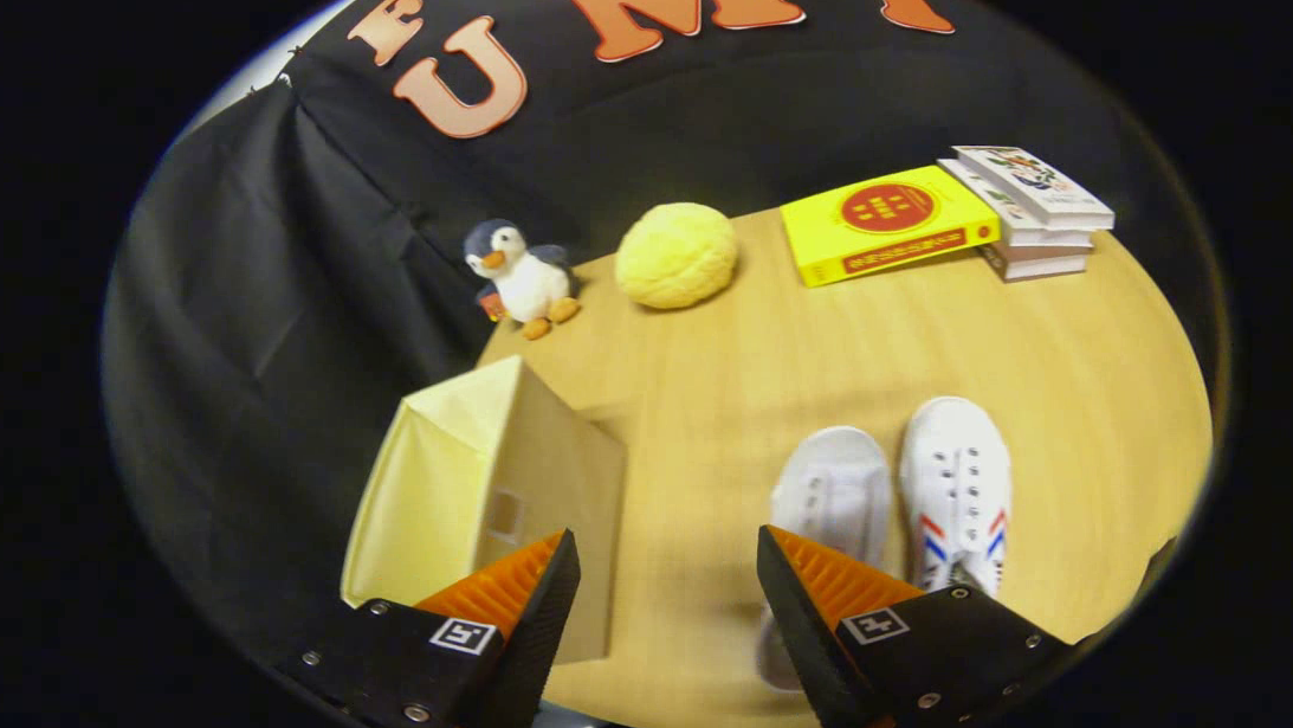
Q1. Because of the yellow book, which side of the frame is the risky lane, right or left?
A1. Right.

Q2. If the plush penguin and the yellow book were towed in a line straight toward the camera, would the plush penguin be in front?
A2. No.

Q3. Copying the photo's arrangement of the yellow knitted ball and the yellow book onto a shelf, which side would the yellow knitted ball occupy, right or left?
A3. Left.

Q4. If you ran a tape measure from the lens to each object, which of the plush penguin or the yellow book would give the smaller reading?
A4. The yellow book.

